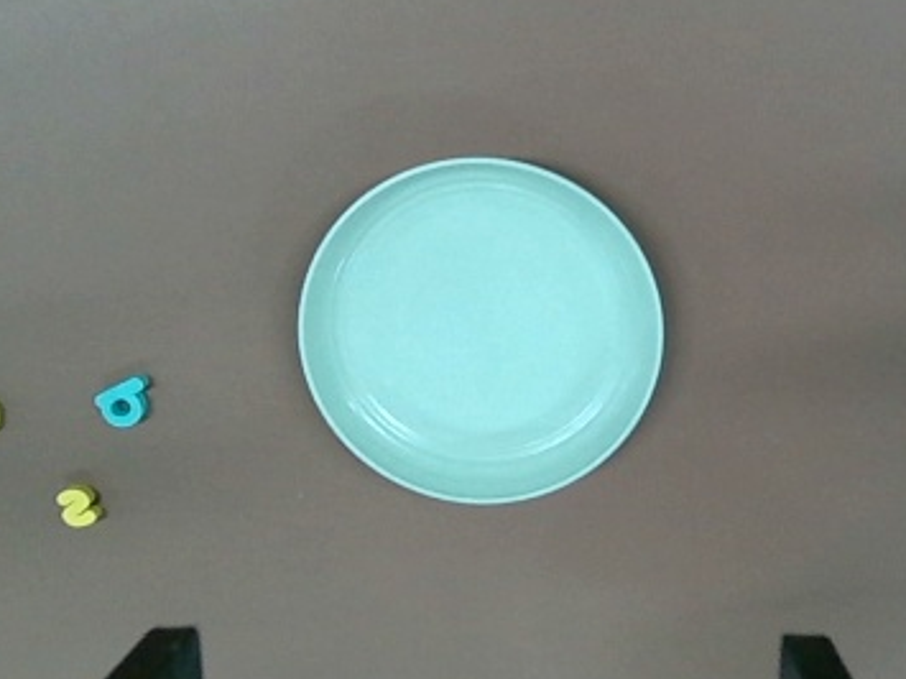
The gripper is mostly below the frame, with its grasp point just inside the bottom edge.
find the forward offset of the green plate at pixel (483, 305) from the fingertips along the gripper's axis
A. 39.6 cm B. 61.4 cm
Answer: A
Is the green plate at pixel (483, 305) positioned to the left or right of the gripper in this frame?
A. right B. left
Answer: B
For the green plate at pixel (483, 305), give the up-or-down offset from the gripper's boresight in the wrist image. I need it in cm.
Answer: Up: 1.0 cm
